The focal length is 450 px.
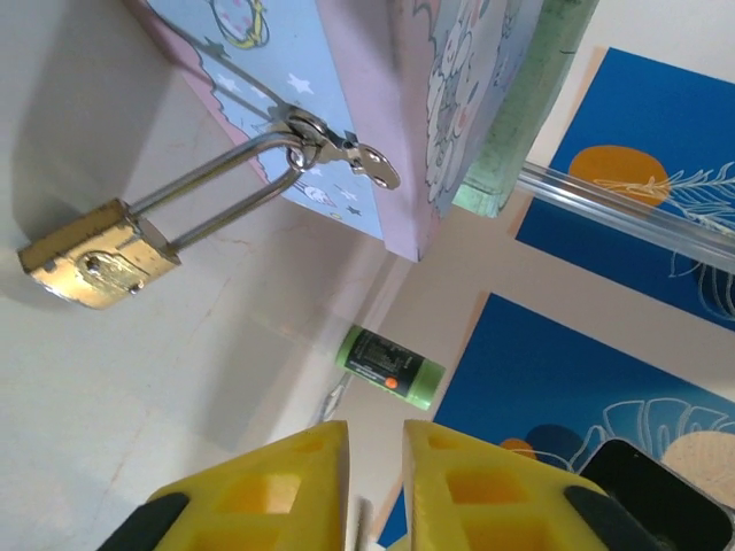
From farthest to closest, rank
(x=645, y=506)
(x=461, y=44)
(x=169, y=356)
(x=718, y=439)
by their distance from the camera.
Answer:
(x=718, y=439)
(x=169, y=356)
(x=645, y=506)
(x=461, y=44)

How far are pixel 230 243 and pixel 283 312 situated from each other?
9.7cm

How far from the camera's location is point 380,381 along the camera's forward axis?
1.540 feet

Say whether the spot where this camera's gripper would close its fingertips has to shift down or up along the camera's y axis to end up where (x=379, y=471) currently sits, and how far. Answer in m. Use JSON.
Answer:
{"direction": "down", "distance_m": 0.251}

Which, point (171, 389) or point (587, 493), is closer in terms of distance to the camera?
point (587, 493)

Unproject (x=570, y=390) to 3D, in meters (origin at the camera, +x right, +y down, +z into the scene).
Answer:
(0.313, 0.180, 0.697)

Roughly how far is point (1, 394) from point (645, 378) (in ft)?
2.616

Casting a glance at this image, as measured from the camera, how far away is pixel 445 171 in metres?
0.158

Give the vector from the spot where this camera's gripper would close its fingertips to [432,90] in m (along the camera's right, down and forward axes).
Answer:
(0.012, -0.075, 0.004)

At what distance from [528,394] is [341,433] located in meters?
0.681

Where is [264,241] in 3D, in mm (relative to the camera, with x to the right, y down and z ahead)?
(-50, -16, 220)

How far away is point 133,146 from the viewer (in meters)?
0.124

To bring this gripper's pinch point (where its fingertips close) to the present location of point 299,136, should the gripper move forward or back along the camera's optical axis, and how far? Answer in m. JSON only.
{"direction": "forward", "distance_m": 0.026}

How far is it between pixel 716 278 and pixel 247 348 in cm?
82.3

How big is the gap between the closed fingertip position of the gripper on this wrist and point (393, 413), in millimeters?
618

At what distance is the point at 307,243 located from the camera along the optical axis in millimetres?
271

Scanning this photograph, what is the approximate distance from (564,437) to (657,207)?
0.421m

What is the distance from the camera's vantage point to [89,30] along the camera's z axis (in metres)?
0.100

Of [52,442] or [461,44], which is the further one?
[52,442]

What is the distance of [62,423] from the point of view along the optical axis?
145mm

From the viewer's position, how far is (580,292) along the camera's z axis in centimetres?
75.7

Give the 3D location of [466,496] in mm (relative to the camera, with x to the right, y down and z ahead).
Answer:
(16, 36, 72)

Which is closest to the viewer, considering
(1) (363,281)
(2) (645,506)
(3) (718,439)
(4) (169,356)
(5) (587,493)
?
(5) (587,493)

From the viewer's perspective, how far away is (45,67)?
95 mm

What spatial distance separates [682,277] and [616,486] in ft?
2.488

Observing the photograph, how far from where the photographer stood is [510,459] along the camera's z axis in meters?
0.072

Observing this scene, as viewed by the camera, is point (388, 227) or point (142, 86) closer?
point (142, 86)
